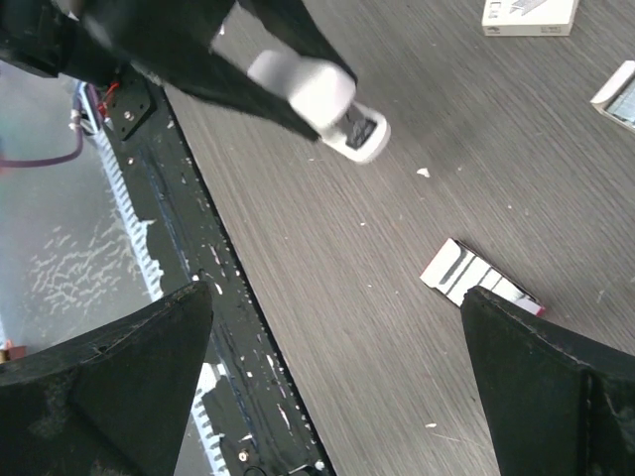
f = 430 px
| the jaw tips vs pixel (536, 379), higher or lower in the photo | higher |
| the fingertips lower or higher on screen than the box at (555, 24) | lower |
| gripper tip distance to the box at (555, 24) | 235mm |
